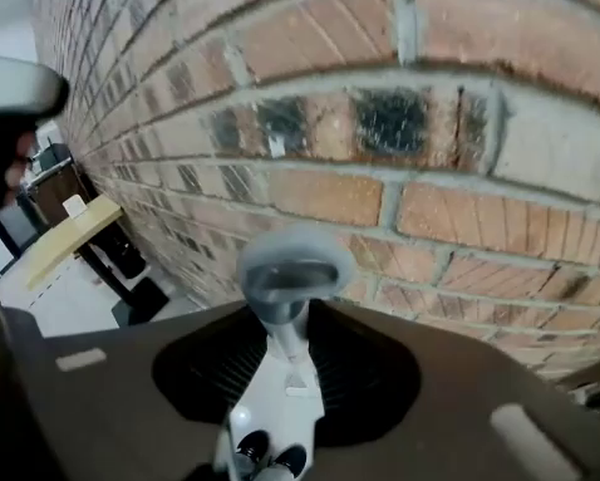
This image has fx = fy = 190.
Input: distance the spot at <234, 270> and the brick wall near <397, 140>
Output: 364 millimeters.
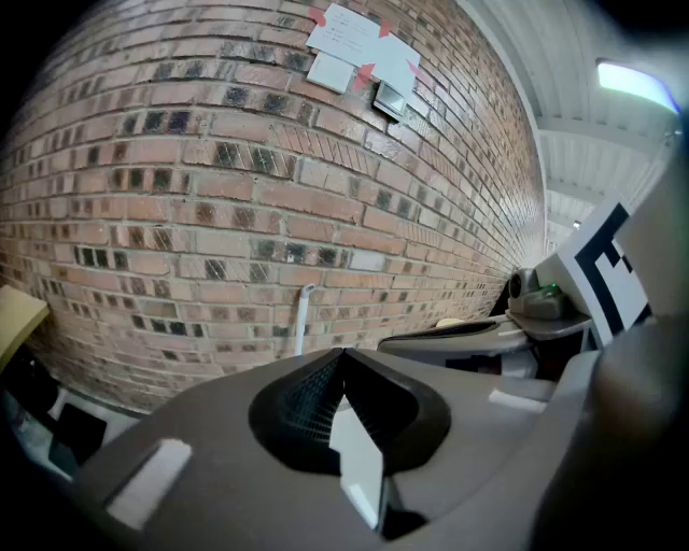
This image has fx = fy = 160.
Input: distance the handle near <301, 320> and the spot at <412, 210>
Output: 456 millimeters.
